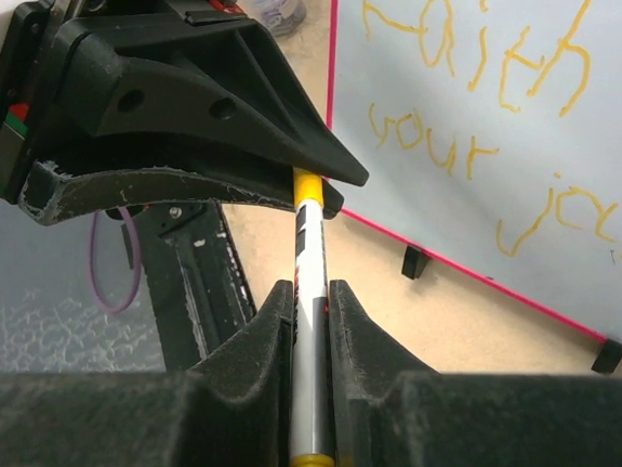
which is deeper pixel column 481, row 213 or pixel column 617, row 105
Pixel column 481, row 213
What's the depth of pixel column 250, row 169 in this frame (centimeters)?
Roughly 17.9 centimeters
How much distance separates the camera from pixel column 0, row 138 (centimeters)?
Roughly 12.7 centimeters
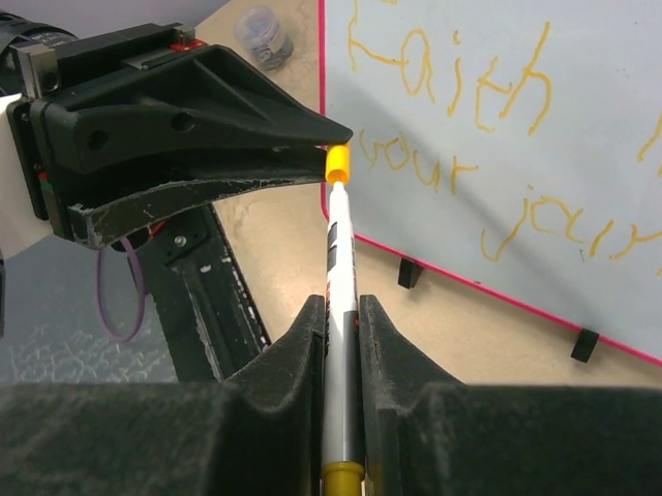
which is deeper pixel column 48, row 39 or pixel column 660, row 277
Pixel column 660, row 277
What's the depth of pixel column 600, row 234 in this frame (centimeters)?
Roughly 30.4 centimeters
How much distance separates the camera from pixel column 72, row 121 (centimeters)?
Roughly 15.1 centimeters
